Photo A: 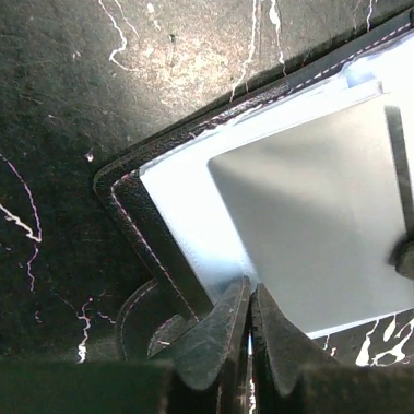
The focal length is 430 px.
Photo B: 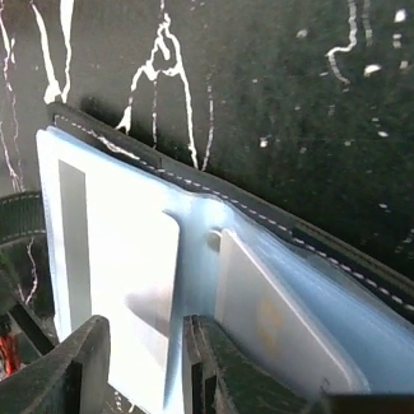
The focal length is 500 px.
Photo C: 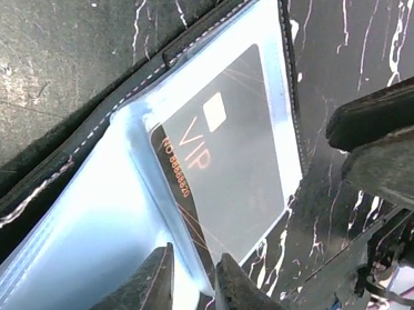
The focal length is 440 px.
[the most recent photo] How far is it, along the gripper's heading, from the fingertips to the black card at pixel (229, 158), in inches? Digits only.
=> 1.2
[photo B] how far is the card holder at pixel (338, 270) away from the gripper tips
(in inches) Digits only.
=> 2.5
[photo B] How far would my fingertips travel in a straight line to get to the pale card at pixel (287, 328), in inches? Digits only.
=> 2.1
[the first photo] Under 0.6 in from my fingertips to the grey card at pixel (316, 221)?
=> no
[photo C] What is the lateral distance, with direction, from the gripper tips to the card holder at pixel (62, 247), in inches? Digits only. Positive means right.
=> -1.3
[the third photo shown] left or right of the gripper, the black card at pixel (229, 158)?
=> right
